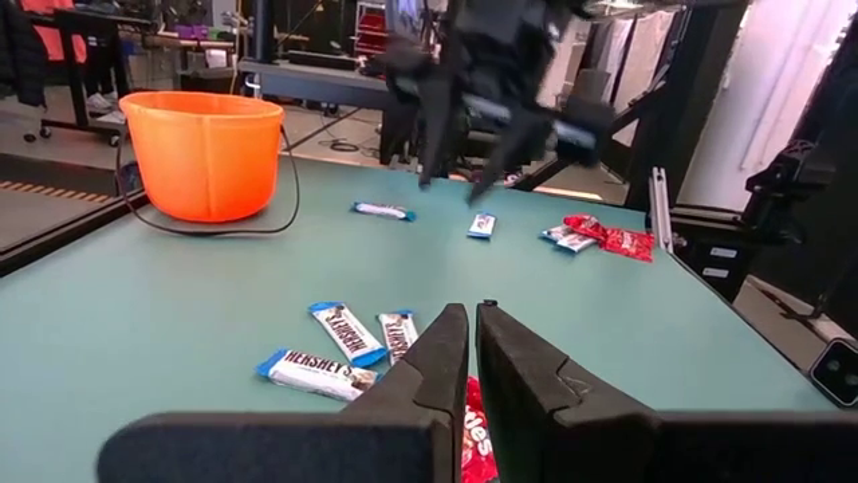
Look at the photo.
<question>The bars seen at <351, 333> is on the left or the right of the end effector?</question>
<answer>Hmm, left.</answer>
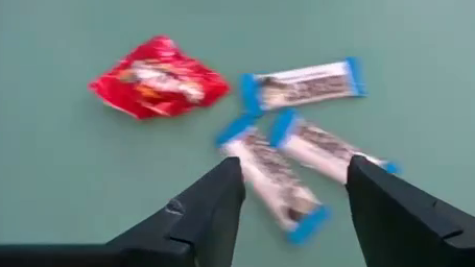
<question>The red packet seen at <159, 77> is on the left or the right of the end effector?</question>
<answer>Hmm, left.</answer>
